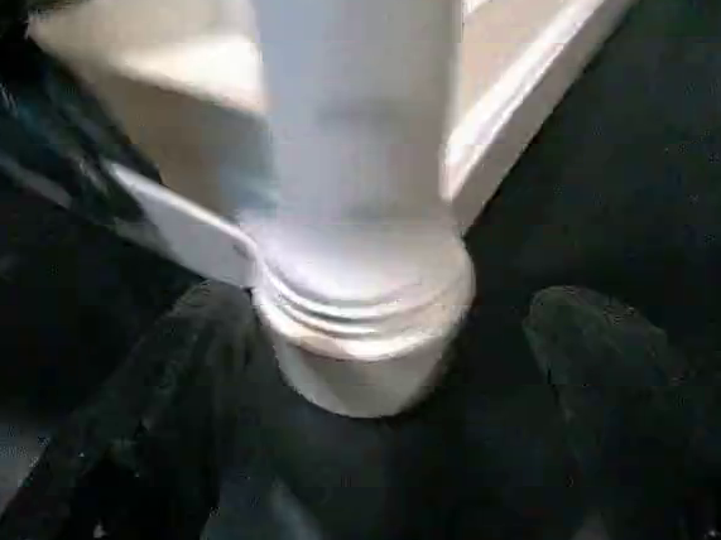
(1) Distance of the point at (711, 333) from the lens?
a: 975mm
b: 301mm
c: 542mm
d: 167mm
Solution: d
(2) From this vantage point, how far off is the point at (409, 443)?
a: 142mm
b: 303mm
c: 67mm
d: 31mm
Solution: a
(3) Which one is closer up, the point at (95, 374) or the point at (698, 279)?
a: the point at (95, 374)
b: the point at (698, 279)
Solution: a
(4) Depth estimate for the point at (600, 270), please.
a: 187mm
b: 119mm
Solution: a
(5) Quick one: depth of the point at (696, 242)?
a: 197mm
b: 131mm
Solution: a
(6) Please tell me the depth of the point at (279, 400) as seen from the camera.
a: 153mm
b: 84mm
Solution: a
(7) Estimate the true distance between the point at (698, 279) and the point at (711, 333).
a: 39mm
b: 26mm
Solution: b
